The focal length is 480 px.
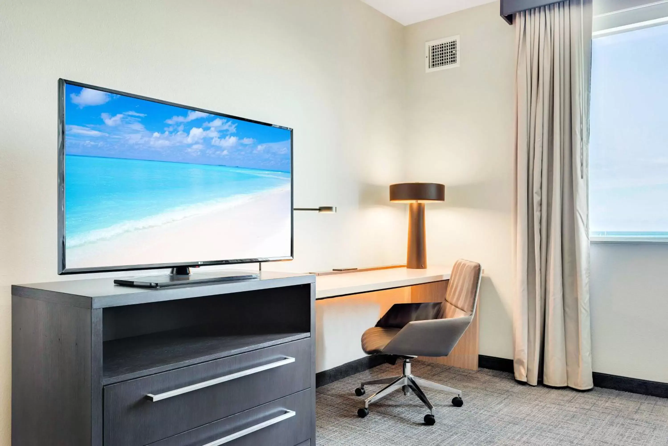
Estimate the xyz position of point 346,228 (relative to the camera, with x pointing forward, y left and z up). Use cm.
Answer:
(333, -9, -4)

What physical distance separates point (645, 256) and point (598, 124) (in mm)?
887

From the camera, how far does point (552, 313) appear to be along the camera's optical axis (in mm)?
3072

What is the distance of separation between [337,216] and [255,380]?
1659mm

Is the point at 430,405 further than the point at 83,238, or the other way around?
the point at 430,405

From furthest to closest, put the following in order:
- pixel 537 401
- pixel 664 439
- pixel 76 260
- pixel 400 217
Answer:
pixel 400 217
pixel 537 401
pixel 664 439
pixel 76 260

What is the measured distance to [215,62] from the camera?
2.48 meters

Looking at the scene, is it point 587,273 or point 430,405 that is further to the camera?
point 587,273

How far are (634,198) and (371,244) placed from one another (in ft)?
5.64

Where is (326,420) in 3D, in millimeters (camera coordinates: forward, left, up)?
(2555, 38, -1045)

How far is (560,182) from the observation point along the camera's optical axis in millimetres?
3104

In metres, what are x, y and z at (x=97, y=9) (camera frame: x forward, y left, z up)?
(2.00, 0.98, 0.88)

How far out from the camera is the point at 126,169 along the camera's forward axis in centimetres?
159

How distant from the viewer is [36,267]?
180 cm

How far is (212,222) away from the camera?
1.84 metres

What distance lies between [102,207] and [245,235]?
1.90 feet

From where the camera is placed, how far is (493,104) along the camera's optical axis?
11.6 feet

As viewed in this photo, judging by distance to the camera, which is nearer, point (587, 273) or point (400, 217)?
point (587, 273)

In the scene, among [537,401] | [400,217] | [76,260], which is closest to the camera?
[76,260]

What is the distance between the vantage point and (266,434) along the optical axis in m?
1.77

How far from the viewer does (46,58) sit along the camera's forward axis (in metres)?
1.84

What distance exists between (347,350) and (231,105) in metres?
1.80

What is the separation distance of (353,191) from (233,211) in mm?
1602
